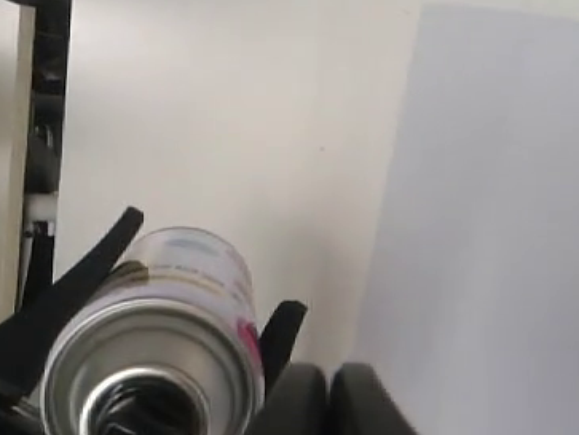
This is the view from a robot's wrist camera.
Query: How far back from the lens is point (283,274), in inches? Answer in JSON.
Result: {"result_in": 18.3}
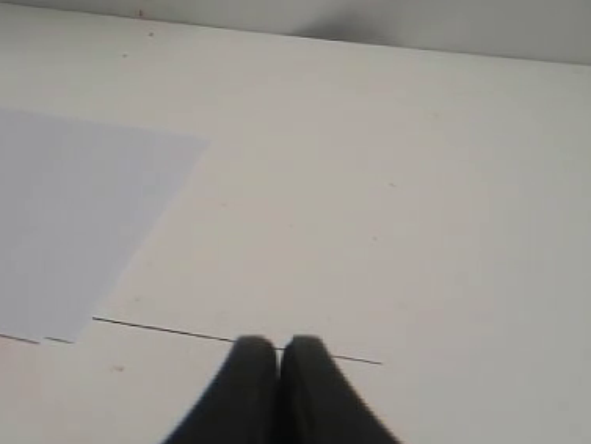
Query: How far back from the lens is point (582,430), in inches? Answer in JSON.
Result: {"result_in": 13.6}
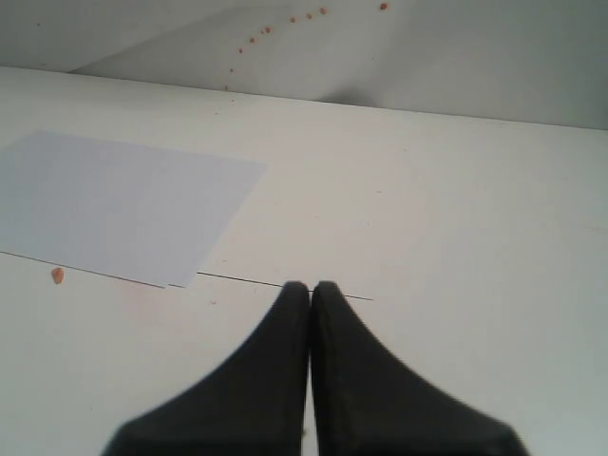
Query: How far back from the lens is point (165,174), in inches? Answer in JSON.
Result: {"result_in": 20.4}
